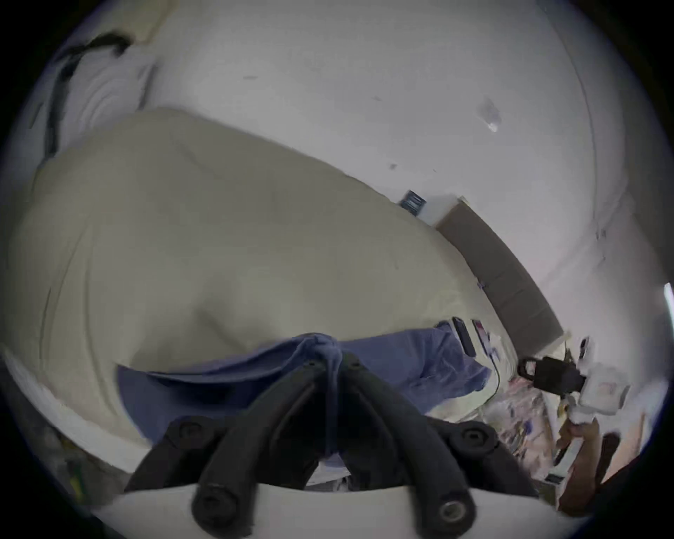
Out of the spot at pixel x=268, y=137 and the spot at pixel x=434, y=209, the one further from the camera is the spot at pixel x=434, y=209.
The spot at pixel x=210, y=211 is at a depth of 33 cm.
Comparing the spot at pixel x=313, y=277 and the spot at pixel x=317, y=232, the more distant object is the spot at pixel x=317, y=232.
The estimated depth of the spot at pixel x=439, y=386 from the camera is 30 cm.
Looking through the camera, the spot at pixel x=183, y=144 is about 44 cm away.
